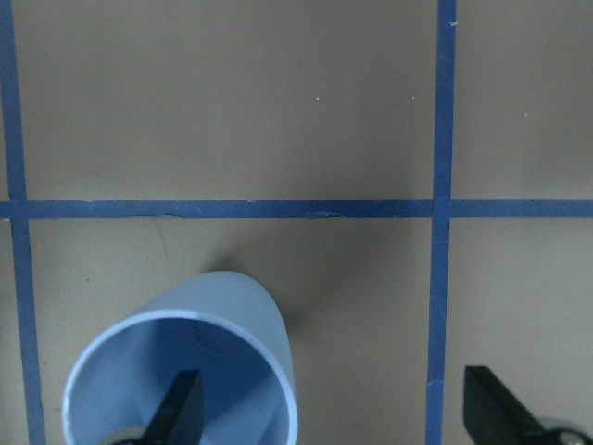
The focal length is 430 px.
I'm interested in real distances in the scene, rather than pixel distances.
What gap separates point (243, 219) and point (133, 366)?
9.0 cm

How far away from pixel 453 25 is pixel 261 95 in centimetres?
10.6

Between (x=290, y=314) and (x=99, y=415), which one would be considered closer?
(x=99, y=415)

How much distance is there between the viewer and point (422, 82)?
22.6cm

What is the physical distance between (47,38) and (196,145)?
9.4 cm

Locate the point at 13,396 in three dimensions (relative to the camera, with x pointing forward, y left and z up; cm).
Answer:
(24.8, 16.9, -10.3)

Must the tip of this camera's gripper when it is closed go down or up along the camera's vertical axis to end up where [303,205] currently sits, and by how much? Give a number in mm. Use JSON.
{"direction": "up", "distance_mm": 68}

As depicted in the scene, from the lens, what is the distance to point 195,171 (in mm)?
232

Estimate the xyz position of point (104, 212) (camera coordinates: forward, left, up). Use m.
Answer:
(0.234, 0.108, 0.004)

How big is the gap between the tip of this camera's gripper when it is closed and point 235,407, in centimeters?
7.0

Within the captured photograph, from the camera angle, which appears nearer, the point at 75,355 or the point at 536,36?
the point at 536,36

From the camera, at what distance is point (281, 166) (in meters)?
0.231

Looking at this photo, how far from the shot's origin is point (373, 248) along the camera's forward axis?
0.237 metres

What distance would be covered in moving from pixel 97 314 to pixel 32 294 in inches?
1.49

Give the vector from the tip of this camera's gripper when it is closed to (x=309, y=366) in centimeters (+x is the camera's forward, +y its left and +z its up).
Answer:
(8.6, 0.6, -2.4)

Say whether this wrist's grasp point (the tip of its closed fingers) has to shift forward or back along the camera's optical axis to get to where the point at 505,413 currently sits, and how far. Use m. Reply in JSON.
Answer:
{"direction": "back", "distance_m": 0.044}

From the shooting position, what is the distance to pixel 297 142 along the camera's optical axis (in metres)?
0.230

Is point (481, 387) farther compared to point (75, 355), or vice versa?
point (75, 355)

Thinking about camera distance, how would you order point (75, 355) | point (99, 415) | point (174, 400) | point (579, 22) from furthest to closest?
point (75, 355)
point (579, 22)
point (99, 415)
point (174, 400)

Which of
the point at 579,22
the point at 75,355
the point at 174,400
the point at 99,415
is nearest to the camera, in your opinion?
the point at 174,400

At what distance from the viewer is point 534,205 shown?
23.4 centimetres

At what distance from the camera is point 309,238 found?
0.236 metres

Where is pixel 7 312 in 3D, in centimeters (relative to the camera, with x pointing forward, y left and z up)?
(24.2, 16.7, -5.3)

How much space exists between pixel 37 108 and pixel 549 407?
0.333 metres

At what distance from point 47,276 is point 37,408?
0.081 m

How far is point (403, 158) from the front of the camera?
0.231 metres

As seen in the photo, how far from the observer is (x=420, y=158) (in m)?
0.231
